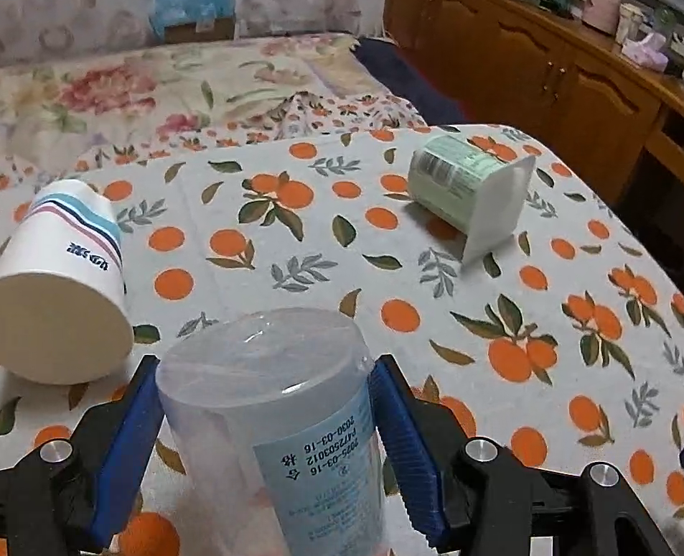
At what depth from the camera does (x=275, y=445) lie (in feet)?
0.298

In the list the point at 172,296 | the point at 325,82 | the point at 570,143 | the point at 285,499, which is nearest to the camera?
the point at 285,499

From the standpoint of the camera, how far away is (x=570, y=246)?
0.292m

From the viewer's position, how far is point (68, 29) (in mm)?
1426

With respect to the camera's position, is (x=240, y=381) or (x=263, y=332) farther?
(x=263, y=332)

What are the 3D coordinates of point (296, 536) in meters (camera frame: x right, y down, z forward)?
(-0.009, 0.065, 0.096)

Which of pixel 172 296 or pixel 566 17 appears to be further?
pixel 566 17

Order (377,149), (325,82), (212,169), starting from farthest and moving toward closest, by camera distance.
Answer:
(325,82), (377,149), (212,169)

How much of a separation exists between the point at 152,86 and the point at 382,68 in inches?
25.13

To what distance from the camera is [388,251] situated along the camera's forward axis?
0.854 ft

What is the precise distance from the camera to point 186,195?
0.269m

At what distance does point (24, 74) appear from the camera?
0.935 meters

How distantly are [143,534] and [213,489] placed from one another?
2.98 inches

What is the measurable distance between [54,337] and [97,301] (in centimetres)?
2.9

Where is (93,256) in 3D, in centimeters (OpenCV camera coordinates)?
(-10.0, -0.8, 15.9)

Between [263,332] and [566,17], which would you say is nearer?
[263,332]

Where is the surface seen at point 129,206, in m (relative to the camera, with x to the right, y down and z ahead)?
(-0.134, -0.045, 0.256)

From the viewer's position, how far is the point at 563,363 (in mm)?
222

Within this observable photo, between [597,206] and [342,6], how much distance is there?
1952mm

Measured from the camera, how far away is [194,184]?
277 millimetres

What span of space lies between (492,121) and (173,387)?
5.527 ft

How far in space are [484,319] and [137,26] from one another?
199.7cm

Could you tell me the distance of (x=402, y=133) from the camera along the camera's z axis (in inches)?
14.07
